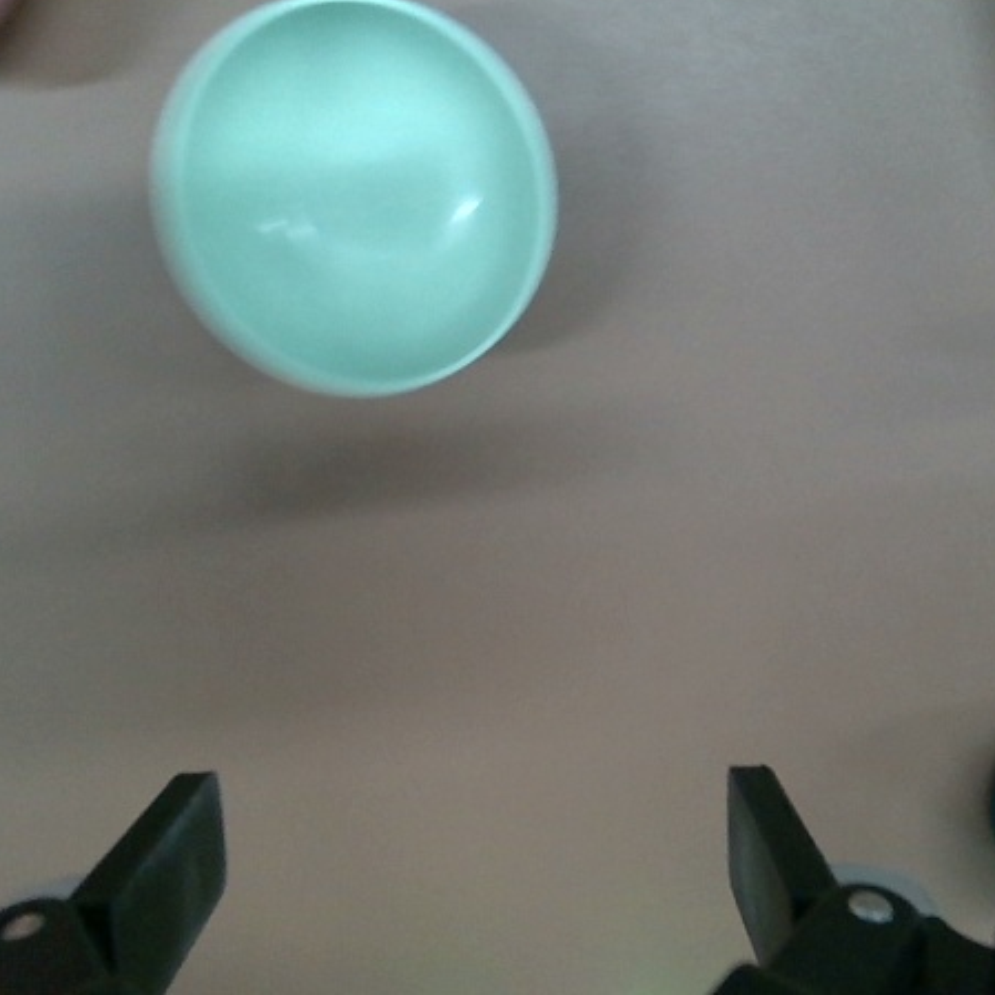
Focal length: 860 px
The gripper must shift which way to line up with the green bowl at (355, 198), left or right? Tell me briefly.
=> Hmm, left.
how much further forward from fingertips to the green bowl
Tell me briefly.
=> Around 19.2 cm to go.
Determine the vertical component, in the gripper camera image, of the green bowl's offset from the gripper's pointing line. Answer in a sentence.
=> Move 14.4 cm up.
